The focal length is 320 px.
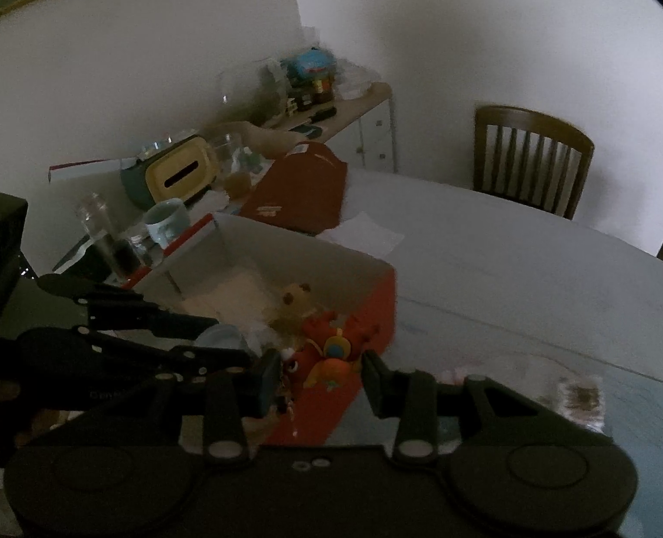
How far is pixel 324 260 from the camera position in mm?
357

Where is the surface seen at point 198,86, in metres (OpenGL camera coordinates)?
(-0.369, 0.519, -0.750)

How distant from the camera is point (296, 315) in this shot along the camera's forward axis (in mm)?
342

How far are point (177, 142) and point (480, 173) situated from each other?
1.051 metres

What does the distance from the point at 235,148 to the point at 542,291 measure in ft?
1.935

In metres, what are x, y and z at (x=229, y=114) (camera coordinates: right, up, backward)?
(-0.285, 0.443, -0.813)

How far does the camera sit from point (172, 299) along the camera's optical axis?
16.19 inches

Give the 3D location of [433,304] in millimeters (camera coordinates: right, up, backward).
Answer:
(132, -45, -402)

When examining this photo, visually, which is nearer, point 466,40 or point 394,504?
point 394,504

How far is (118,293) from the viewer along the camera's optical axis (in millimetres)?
196

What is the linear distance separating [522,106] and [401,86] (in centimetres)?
46.6

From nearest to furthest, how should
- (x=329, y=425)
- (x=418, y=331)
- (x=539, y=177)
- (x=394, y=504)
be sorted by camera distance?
(x=394, y=504) → (x=329, y=425) → (x=418, y=331) → (x=539, y=177)

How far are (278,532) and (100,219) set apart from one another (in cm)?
56.5

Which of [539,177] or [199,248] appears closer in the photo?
[199,248]

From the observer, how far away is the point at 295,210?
540mm

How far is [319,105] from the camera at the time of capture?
3.434ft

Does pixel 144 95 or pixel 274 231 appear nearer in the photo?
pixel 274 231

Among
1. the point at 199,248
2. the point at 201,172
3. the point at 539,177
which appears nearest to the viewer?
the point at 199,248

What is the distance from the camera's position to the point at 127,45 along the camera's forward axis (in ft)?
1.719

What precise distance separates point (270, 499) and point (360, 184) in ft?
2.097

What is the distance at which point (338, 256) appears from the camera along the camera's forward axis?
34.0cm

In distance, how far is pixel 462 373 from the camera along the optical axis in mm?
303

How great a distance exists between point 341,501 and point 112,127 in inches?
32.52
